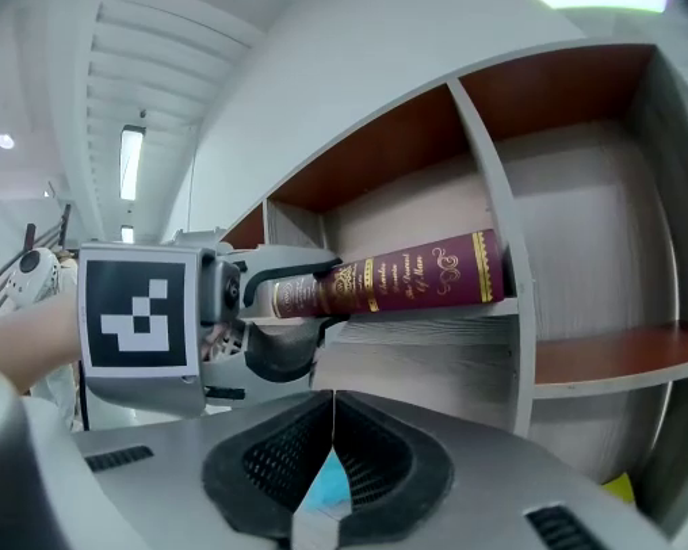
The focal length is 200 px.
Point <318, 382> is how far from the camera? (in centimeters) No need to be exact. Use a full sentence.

In this image, the depth of point <318, 382> is roughly 43 cm.

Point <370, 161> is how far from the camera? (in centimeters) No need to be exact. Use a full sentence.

In this image, the depth of point <370, 161> is roughly 27 cm.

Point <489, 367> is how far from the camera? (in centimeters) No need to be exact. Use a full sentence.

In this image, the depth of point <489, 367> is roughly 22 cm.

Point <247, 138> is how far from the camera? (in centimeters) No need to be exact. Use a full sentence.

In this image, the depth of point <247, 138> is roughly 74 cm.

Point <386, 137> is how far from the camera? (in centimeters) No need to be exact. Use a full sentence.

In this image, the depth of point <386, 137> is roughly 22 cm.

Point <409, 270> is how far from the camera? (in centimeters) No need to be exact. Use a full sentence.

In this image, the depth of point <409, 270> is roughly 13 cm.

